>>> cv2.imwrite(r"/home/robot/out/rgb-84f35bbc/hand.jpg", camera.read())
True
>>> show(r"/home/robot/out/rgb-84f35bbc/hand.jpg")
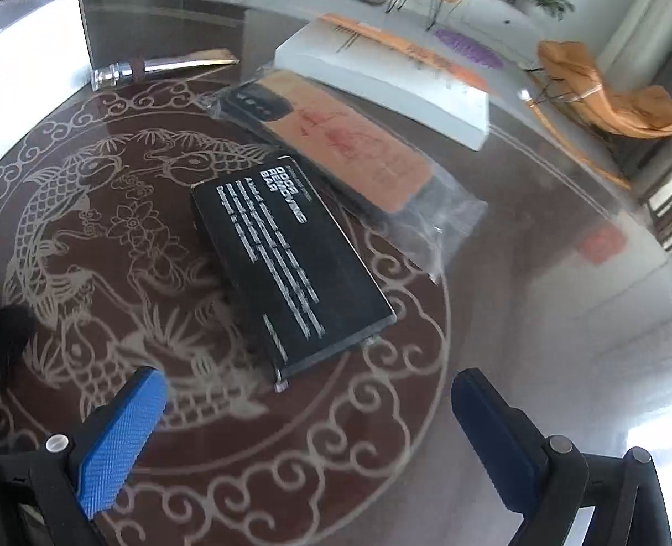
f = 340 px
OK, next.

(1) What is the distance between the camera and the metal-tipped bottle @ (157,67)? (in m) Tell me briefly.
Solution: Looks like 0.230 m.
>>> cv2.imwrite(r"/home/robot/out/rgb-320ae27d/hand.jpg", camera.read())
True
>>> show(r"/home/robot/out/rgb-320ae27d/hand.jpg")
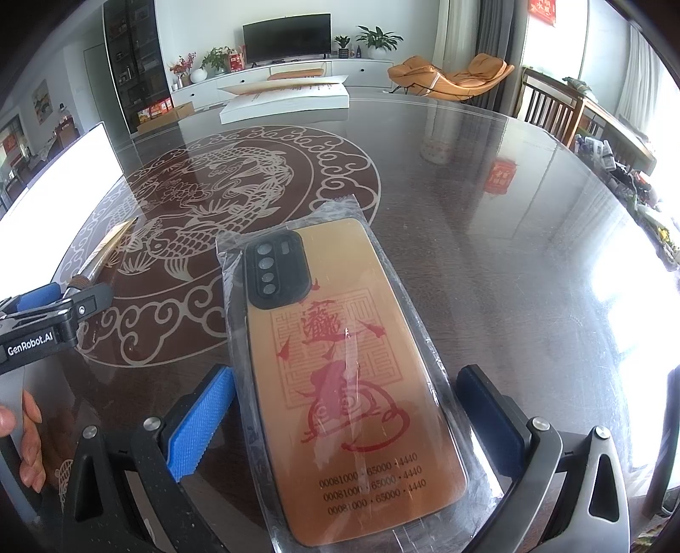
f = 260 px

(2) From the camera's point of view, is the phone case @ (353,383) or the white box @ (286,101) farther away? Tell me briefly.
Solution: That's the white box.
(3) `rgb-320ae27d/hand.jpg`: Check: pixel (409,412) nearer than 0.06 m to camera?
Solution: No.
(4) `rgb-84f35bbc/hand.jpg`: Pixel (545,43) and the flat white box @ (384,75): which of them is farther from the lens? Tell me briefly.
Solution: Pixel (545,43) is deeper.
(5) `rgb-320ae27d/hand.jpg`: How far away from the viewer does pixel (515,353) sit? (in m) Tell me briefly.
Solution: The depth is 0.131 m.
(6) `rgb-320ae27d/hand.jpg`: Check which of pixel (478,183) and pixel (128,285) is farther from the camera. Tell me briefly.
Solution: Probably pixel (478,183).
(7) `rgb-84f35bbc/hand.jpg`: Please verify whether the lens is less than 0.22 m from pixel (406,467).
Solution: Yes.
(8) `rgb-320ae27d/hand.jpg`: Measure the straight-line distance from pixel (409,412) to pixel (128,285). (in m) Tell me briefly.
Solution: It's about 0.220 m.
